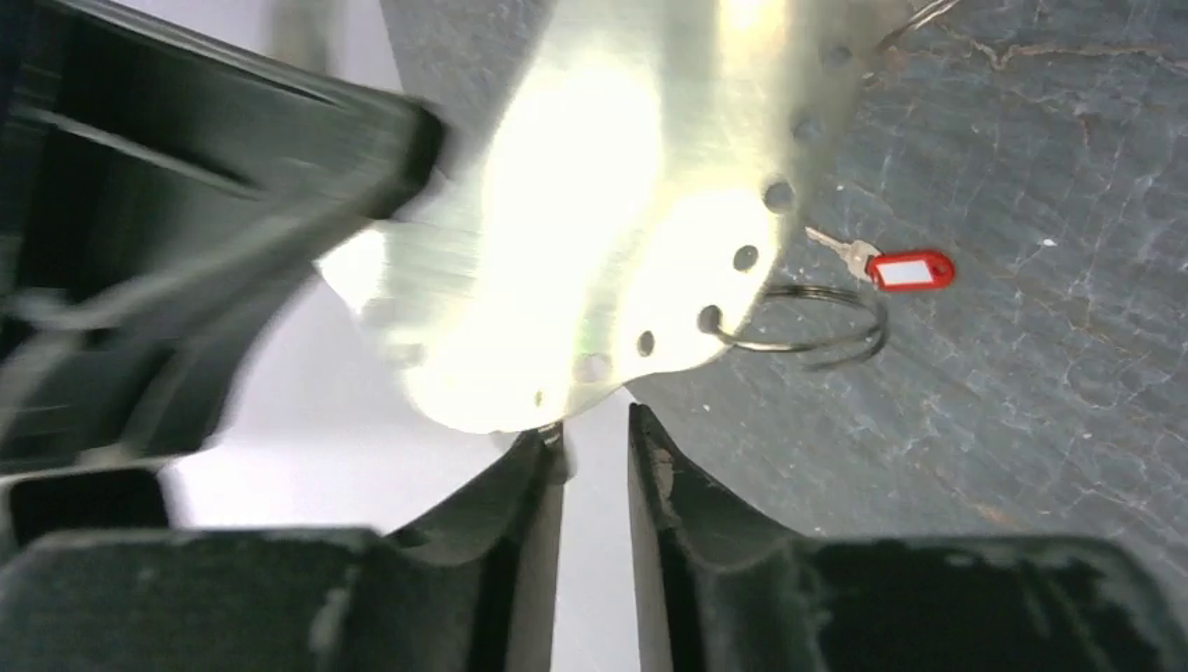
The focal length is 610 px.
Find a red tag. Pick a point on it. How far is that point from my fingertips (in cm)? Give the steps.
Where the fingertips would meet: at (595, 413), depth: about 14.9 cm
Red tag: at (909, 272), depth: about 32.2 cm
Ahead = object depth - fingertip depth = 32.2 - 14.9 = 17.3 cm
Right of the fingertips: about 16.6 cm
Down from the fingertips: about -5.4 cm
Distance = sqrt(ahead^2 + right^2 + down^2) = sqrt(17.3^2 + 16.6^2 + (-5.4)^2) = 24.6 cm
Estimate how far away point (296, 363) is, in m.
0.823
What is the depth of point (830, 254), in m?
0.368
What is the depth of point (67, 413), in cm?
12.8
